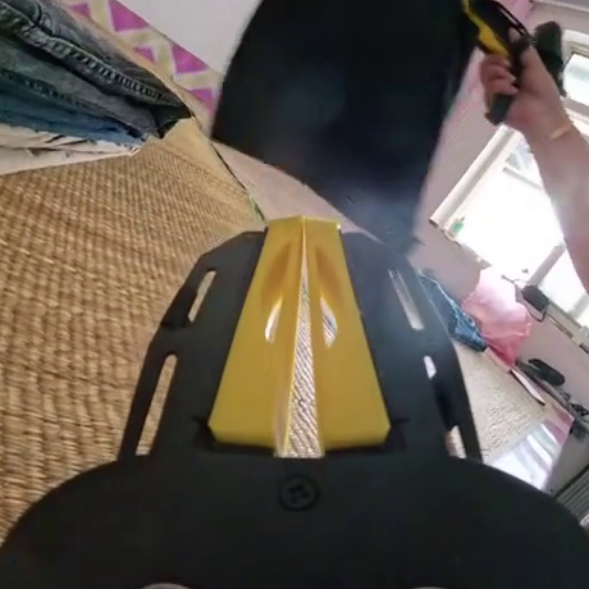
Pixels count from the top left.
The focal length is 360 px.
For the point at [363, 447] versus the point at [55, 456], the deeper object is the point at [55, 456].
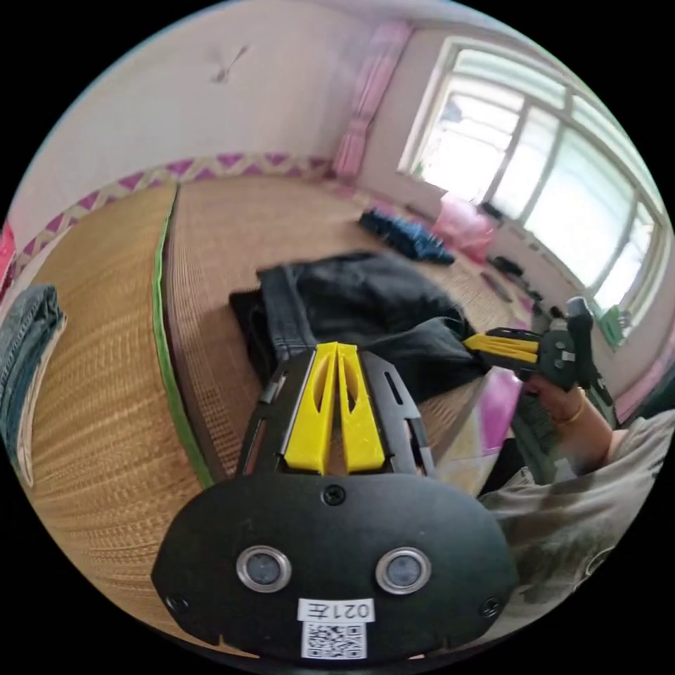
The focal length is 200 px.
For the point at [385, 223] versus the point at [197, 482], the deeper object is the point at [385, 223].
